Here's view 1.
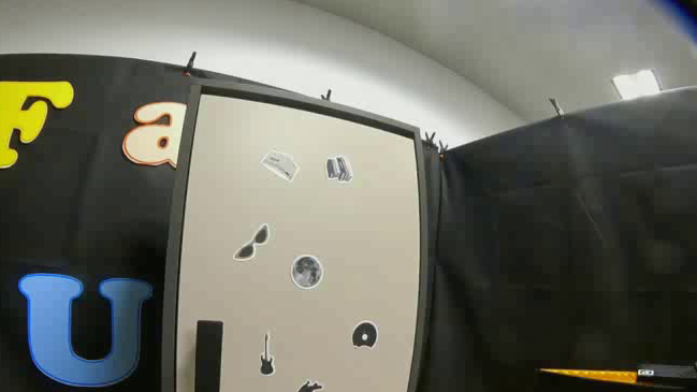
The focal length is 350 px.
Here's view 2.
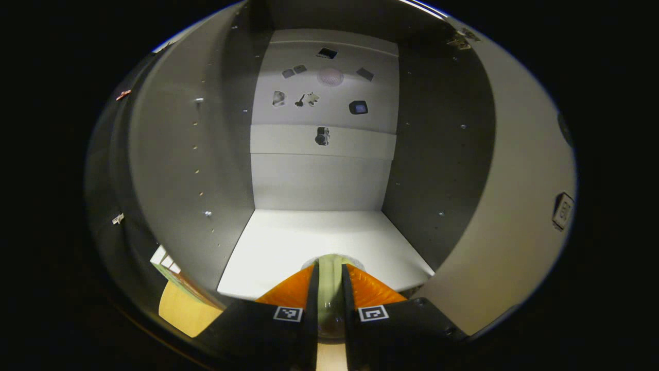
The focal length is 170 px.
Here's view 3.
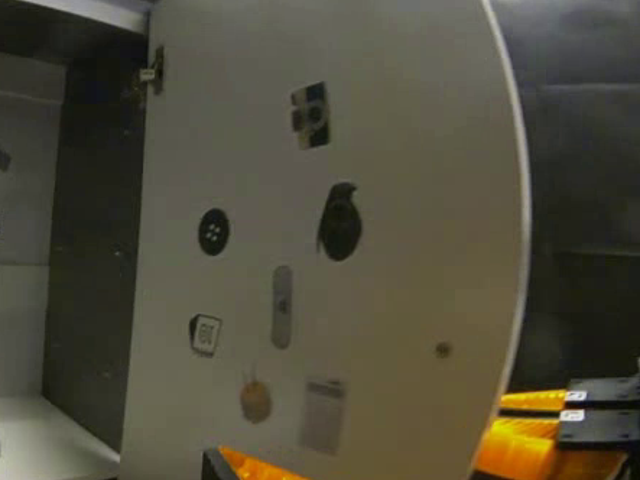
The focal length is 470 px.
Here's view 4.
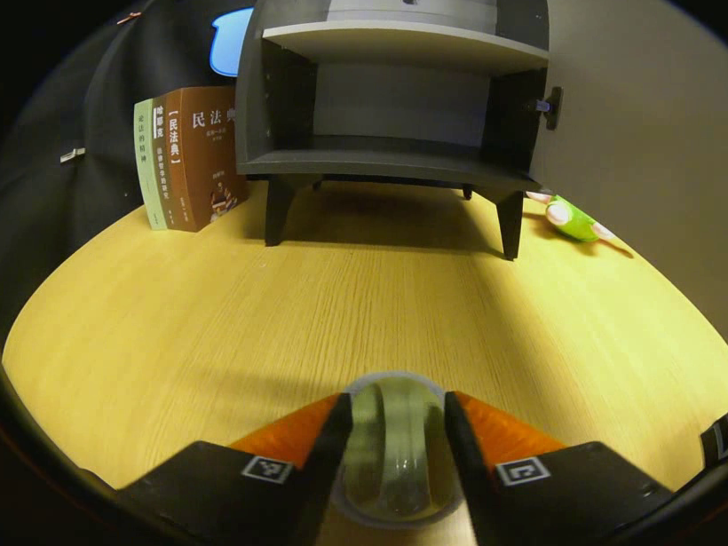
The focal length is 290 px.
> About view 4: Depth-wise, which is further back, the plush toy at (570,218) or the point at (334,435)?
The plush toy at (570,218) is the more distant one.
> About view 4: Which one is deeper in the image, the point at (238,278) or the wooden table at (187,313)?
That's the point at (238,278).
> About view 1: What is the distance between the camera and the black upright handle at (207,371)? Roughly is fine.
About 286 mm from the camera.
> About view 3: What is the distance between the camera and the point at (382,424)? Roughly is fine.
282 mm.
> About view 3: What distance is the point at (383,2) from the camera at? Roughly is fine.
It's roughly 300 mm from the lens.
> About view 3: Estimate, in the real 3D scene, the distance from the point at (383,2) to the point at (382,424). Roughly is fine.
approx 317 mm
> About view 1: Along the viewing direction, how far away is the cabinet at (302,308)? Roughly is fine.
It's roughly 402 mm from the lens.
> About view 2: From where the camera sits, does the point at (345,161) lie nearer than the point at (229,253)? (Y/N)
N
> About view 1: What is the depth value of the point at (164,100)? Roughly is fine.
That's 853 mm.
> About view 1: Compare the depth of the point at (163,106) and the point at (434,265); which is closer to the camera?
The point at (163,106), it seems.
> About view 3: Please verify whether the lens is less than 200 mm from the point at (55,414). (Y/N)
N
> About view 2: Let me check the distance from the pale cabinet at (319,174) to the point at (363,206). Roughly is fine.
Estimated: 160 mm.
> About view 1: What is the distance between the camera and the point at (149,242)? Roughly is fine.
I'd say 707 mm.
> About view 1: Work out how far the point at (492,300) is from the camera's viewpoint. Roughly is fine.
Maybe 1144 mm.
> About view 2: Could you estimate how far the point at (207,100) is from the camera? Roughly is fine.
138 mm.
